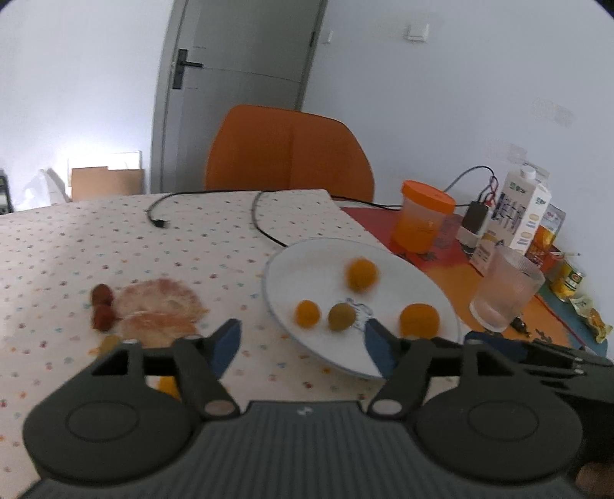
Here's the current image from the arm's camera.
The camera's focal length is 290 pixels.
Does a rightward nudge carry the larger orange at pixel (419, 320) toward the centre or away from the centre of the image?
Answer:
away from the centre
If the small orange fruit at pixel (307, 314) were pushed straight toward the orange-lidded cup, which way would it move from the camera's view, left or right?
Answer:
right
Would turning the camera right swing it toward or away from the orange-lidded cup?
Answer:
toward
